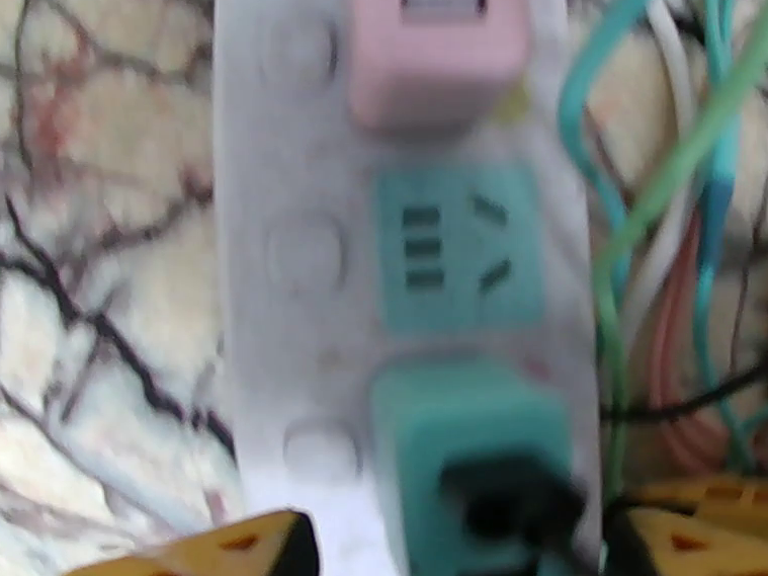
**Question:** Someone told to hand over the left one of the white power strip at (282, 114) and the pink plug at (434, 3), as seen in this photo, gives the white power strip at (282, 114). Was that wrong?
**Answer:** no

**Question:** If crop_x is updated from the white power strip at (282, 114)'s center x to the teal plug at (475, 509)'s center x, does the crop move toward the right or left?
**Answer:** right

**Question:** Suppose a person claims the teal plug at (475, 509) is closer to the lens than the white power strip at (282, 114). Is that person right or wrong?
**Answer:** right

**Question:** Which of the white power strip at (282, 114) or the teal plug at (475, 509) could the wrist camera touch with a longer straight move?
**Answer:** the white power strip

